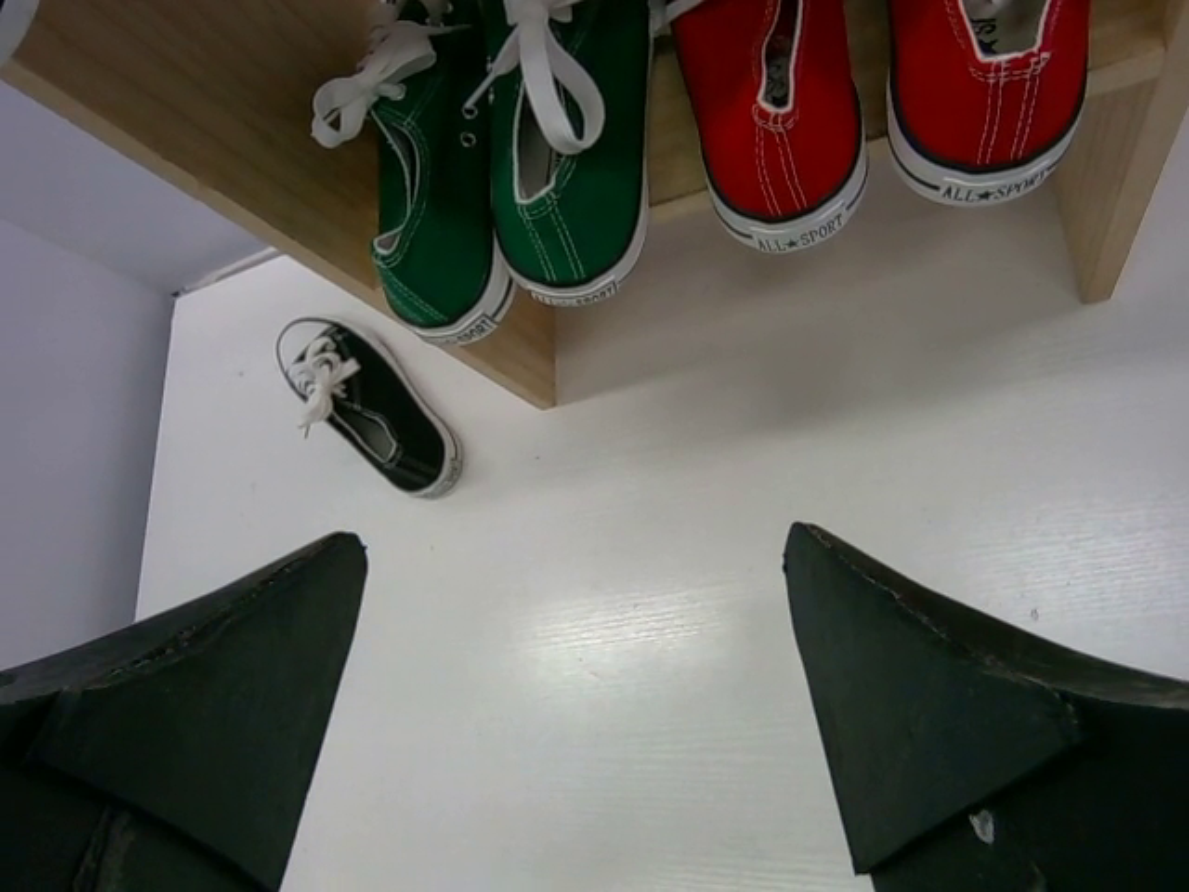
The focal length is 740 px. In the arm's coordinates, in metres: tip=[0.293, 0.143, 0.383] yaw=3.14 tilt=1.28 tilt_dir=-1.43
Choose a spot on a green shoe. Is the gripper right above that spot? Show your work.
Green shoe: pixel (567, 157)
Going straight down, the gripper lands at: (854, 670)
Error right in the image ≈ -0.038 m
Error up in the image ≈ 0.172 m
Image right, in the arm's axes = (cos(yaw), sin(yaw)) = (cos(3.14), sin(3.14)) = (-1.000, 0.002)
Image up, in the arm's axes = (-sin(yaw), cos(yaw)) = (-0.002, -1.000)
Move = error right * image right + error up * image up = -0.038 * (-1.000, 0.002) + 0.172 * (-0.002, -1.000) = (0.038, -0.172) m
New position = tip + move = (0.293, 0.143) + (0.038, -0.172) = (0.331, -0.029) m
Length of the move = sqrt(0.038^2 + (-0.172)^2) = 0.176 m
Lined up (within 0.02 m)? 0.176 >= 0.02, so no
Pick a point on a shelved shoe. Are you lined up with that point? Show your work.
Shelved shoe: pixel (989, 73)
Going straight down, the gripper lands at: (854, 670)
Error right in the image ≈ 0.104 m
Error up in the image ≈ 0.146 m
Image right, in the arm's axes = (cos(yaw), sin(yaw)) = (cos(3.14), sin(3.14)) = (-1.000, 0.002)
Image up, in the arm's axes = (-sin(yaw), cos(yaw)) = (-0.002, -1.000)
Move = error right * image right + error up * image up = 0.104 * (-1.000, 0.002) + 0.146 * (-0.002, -1.000) = (-0.104, -0.146) m
New position = tip + move = (0.293, 0.143) + (-0.104, -0.146) = (0.189, -0.003) m
Length of the move = sqrt((-0.104)^2 + (-0.146)^2) = 0.179 m
Lined up (within 0.02 m)? 0.179 >= 0.02, so no
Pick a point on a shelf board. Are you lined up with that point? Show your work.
Shelf board: pixel (1124, 32)
Going straight down, the gripper lands at: (854, 670)
Error right in the image ≈ 0.159 m
Error up in the image ≈ 0.202 m
Image right, in the arm's axes = (cos(yaw), sin(yaw)) = (cos(3.14), sin(3.14)) = (-1.000, 0.002)
Image up, in the arm's axes = (-sin(yaw), cos(yaw)) = (-0.002, -1.000)
Move = error right * image right + error up * image up = 0.159 * (-1.000, 0.002) + 0.202 * (-0.002, -1.000) = (-0.159, -0.202) m
New position = tip + move = (0.293, 0.143) + (-0.159, -0.202) = (0.134, -0.059) m
Length of the move = sqrt((-0.159)^2 + (-0.202)^2) = 0.257 m
Lined up (within 0.02 m)? 0.257 >= 0.02, so no
